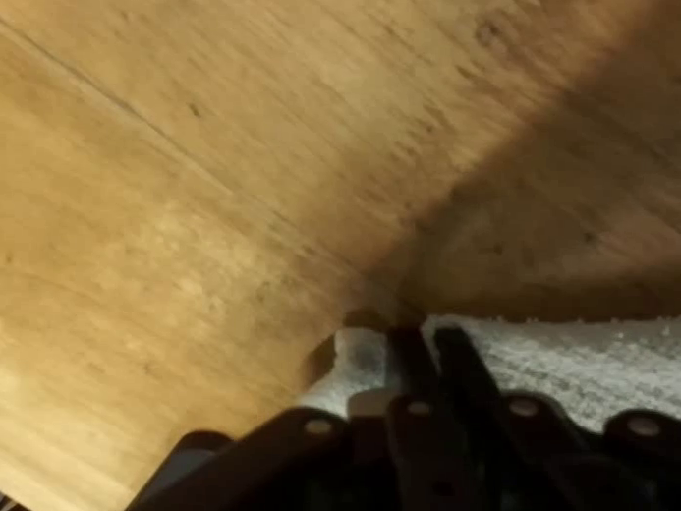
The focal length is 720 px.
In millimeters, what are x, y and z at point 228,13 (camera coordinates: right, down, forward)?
(-23, -50, 148)

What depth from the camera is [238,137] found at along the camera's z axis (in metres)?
0.161

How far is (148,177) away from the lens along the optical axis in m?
0.170

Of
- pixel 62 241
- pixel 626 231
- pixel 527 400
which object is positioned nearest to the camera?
pixel 527 400

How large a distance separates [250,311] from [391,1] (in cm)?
8.2

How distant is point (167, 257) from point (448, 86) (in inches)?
3.18

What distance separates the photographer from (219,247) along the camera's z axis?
0.576 ft

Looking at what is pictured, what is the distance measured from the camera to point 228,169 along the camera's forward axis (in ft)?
0.542

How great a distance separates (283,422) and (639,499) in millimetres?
54

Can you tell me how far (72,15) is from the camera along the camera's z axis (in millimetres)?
155

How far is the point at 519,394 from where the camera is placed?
13.4cm

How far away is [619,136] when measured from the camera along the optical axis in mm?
145

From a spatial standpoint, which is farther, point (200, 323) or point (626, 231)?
point (200, 323)

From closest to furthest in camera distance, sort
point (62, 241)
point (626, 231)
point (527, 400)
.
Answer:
point (527, 400) → point (626, 231) → point (62, 241)

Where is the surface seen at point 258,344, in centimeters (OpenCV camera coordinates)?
(-2.1, 2.3, 18.7)

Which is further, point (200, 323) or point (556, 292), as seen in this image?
point (200, 323)

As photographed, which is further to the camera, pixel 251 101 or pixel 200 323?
pixel 200 323

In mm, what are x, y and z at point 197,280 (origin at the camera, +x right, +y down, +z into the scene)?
(-37, 6, 182)

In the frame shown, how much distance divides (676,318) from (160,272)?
0.121 metres

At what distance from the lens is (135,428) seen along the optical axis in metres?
0.211

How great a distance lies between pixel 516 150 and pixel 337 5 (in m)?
0.046

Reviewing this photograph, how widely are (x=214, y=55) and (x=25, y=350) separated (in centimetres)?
11.0

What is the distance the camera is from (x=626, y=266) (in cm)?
15.7
